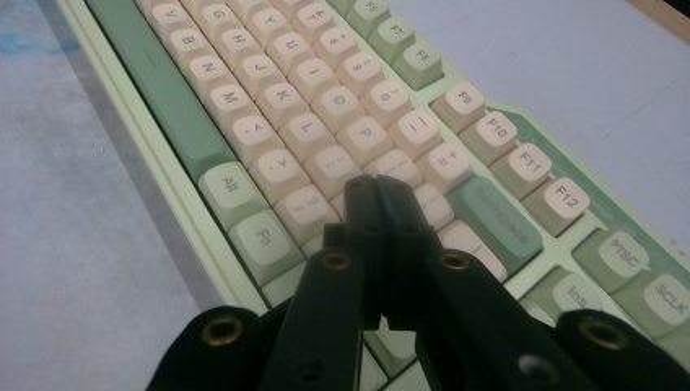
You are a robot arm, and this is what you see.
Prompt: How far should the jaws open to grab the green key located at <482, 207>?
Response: 0.7 inches

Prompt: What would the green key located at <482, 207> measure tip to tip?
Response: 1.3 inches

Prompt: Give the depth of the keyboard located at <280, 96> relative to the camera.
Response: 5.8 inches

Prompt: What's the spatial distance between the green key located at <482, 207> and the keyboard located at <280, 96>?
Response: 3.6 inches

